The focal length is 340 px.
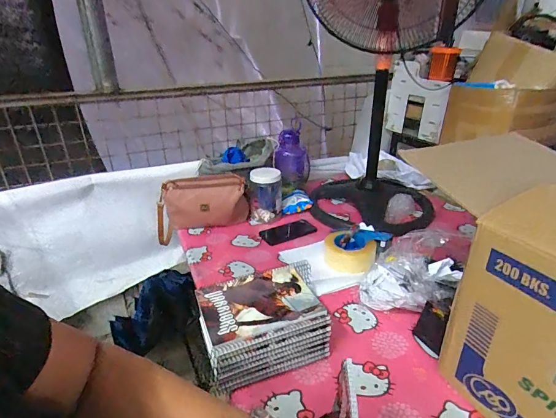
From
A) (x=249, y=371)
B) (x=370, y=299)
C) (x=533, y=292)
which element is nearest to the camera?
(x=533, y=292)

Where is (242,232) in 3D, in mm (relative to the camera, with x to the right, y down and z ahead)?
(-107, 70, 1027)

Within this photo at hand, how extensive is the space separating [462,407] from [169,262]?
938 mm

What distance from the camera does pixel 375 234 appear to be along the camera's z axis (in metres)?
0.892

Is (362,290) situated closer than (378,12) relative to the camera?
Yes

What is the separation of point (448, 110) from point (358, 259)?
70.0cm

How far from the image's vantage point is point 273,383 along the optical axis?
0.569 metres

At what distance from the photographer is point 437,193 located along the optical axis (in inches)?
50.26

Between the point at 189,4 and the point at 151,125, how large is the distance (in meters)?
0.835

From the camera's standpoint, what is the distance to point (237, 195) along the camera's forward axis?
1020mm

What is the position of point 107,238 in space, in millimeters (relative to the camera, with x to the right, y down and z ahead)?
(-554, 94, 1117)

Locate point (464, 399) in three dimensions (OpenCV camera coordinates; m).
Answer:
(0.291, 0.296, 0.536)

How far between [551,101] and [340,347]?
0.998 meters

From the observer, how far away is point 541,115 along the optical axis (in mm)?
1076

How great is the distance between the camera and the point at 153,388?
13.73 inches

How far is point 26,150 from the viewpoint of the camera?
0.949 meters

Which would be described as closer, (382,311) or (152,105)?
(382,311)

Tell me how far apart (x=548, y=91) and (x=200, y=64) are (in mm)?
1322

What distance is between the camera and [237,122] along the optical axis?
1.258 meters

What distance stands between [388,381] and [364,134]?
1077 millimetres

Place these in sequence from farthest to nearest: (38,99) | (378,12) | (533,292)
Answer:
(38,99)
(378,12)
(533,292)

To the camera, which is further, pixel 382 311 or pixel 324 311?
pixel 382 311

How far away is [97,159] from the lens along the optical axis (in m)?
1.051
